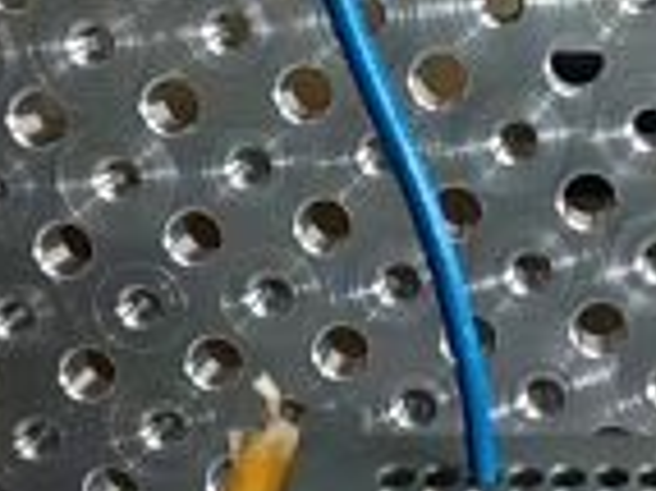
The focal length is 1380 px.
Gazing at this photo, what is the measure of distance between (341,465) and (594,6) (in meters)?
0.098

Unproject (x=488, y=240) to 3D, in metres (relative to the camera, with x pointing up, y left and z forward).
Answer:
(0.001, -0.024, 0.206)

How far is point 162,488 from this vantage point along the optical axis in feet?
0.737

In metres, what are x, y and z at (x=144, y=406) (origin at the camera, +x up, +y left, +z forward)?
(-0.025, 0.028, 0.221)

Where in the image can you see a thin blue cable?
(387, 130)

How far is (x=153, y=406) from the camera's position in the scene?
0.221 meters

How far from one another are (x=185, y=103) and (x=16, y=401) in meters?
0.055

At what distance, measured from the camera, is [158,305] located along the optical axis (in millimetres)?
218

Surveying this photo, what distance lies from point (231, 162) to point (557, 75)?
0.050 metres

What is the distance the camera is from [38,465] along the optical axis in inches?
8.94

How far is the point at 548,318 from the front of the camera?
0.679 ft

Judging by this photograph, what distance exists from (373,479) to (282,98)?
0.097 meters

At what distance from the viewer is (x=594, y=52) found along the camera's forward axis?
197mm

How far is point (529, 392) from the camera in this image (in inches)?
8.35

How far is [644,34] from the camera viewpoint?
0.639 ft
